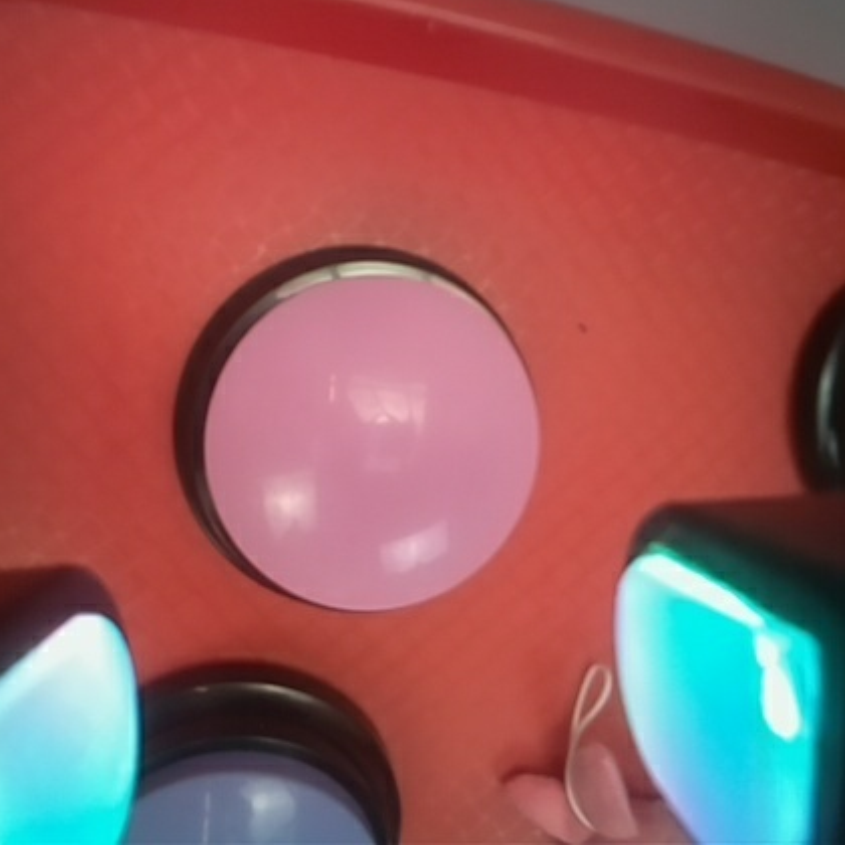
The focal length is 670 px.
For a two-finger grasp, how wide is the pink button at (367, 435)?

My estimate is 0.078 m.

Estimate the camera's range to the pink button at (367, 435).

0.135 m from the camera.

